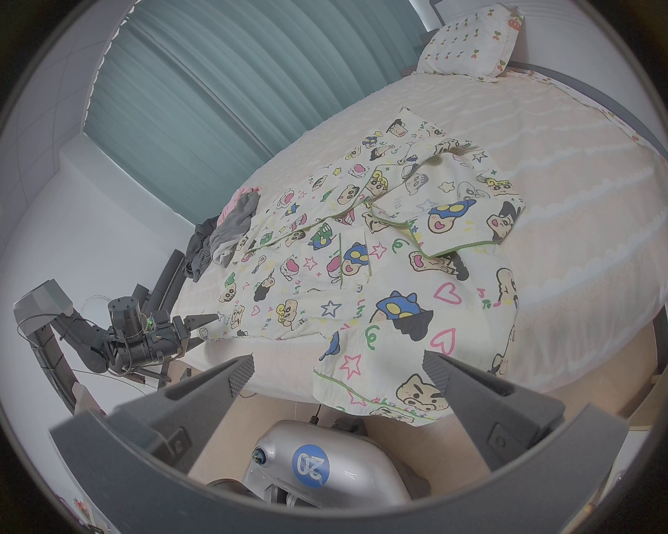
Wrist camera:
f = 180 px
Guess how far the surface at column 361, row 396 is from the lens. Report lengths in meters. 0.147
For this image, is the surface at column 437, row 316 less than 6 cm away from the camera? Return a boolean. false
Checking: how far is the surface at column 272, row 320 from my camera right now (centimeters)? 26.3
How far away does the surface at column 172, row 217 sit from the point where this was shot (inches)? 75.4
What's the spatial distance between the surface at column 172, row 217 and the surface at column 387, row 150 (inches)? 112.7
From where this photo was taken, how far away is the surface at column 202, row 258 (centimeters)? 69.4
